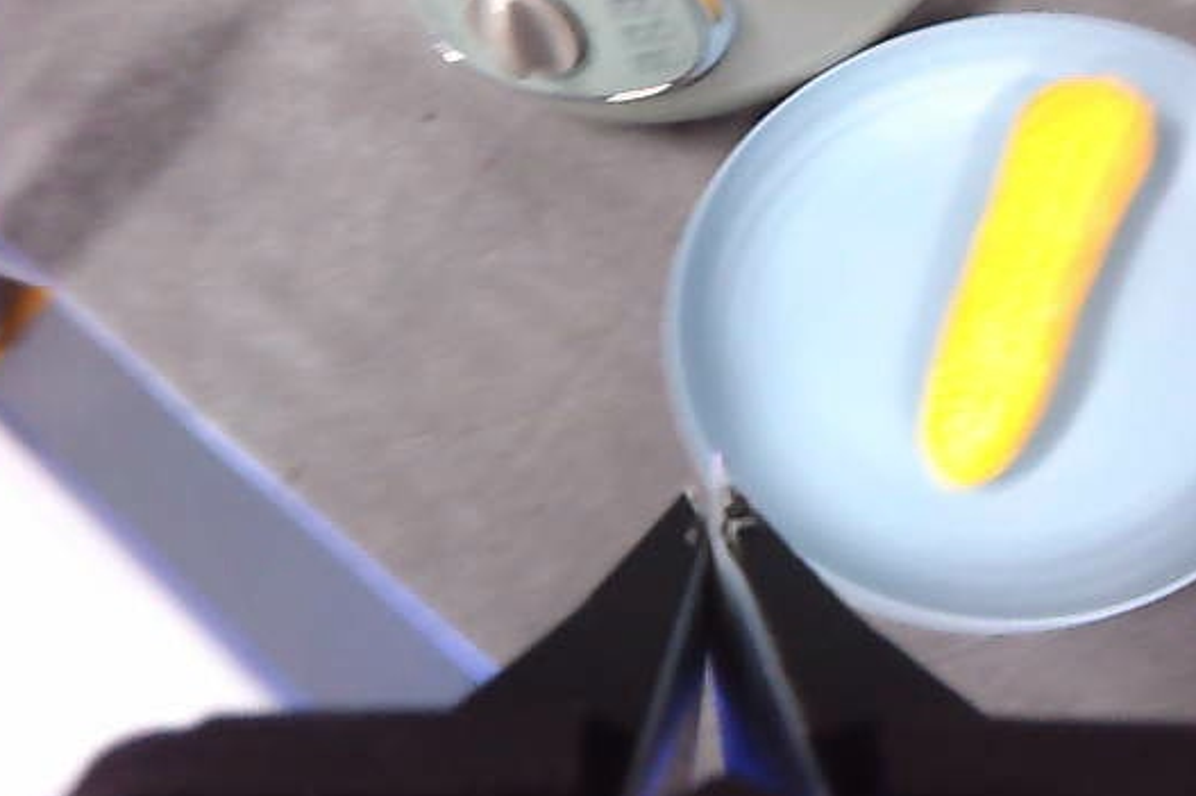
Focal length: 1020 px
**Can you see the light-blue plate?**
yes

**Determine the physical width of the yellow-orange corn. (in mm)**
35

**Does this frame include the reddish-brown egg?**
no

